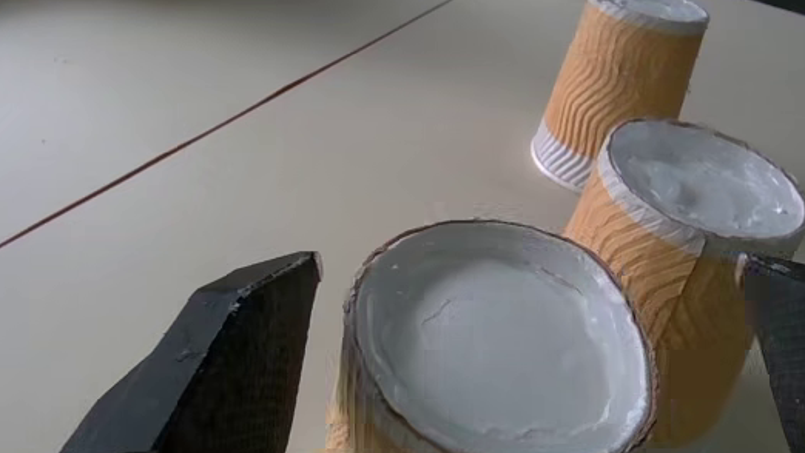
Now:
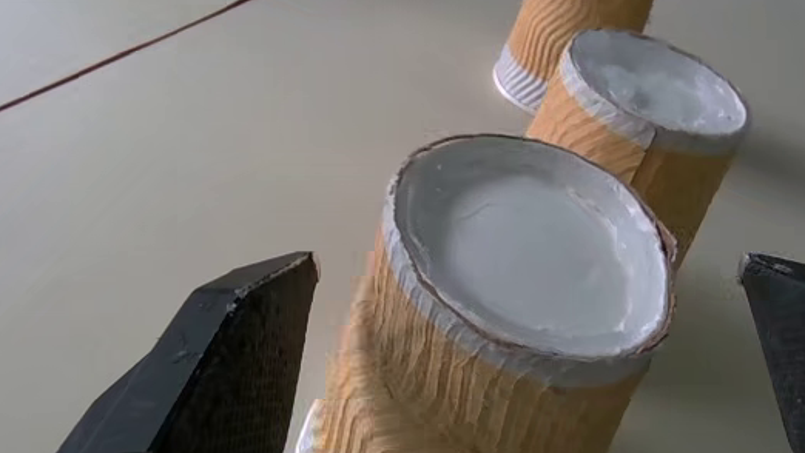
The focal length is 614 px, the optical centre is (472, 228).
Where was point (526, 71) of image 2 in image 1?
[564, 147]
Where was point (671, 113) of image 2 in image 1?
[721, 210]
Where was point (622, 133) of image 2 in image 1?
[670, 240]
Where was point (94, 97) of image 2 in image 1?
[134, 202]
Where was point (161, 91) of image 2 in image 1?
[198, 192]
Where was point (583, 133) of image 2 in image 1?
[628, 239]
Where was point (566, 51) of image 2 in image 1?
[605, 146]
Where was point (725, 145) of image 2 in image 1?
[784, 247]
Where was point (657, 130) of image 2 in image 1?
[708, 237]
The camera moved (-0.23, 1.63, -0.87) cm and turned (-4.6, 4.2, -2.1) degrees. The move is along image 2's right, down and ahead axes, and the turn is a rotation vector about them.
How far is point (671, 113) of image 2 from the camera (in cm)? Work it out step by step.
Same point in image 1: (721, 210)
Lens distortion: small
Without the rotation = (721, 210) rotated by (4.6, -4.2, 2.1) degrees = (672, 170)
Parallax in y = 170 − 113 = 57 px
Pixels from centre = 170 − 228 = -58 px
Depth = (focal length × move down − pixels from centre × move ahead) ÷ parallax = (614 × 1.63 − (-58) × (-0.87)) ÷ 57 = (1000.82 − 50.46) ÷ 57 = 950.36 ÷ 57 = 16.7 cm
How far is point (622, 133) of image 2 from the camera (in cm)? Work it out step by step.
Same point in image 1: (670, 240)
Lens distortion: small
Without the rotation = (670, 240) rotated by (4.6, -4.2, 2.1) degrees = (622, 197)
Parallax in y = 197 − 133 = 64 px
Pixels from centre = 197 − 228 = -31 px
Depth = (focal length × move down − pixels from centre × move ahead) ÷ parallax = (614 × 1.63 − (-31) × (-0.87)) ÷ 64 = (1000.82 − 26.97) ÷ 64 = 973.85 ÷ 64 = 15.2 cm
